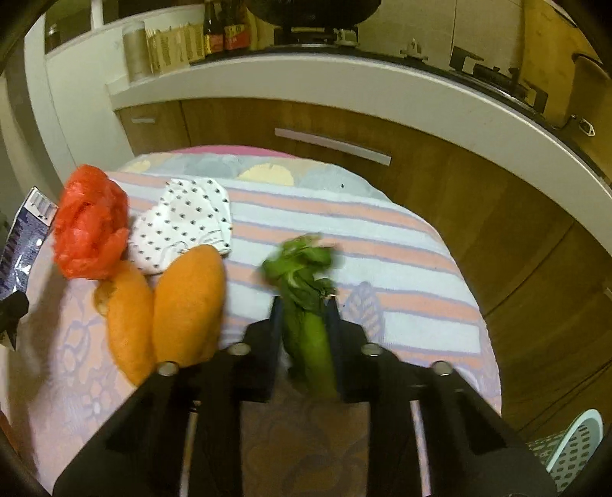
- What's the distance between the spot at (297, 116) and the spot at (480, 213) in m?
- 0.23m.
- What's the distance between the spot at (245, 440) and the spot at (194, 166) in m?
- 0.26m.
- What's the distance between the spot at (147, 161) and the spot at (116, 225) in m?
- 0.19m.
- Could you estimate how far the spot at (245, 440) is from the camera in m?
- 0.09m.
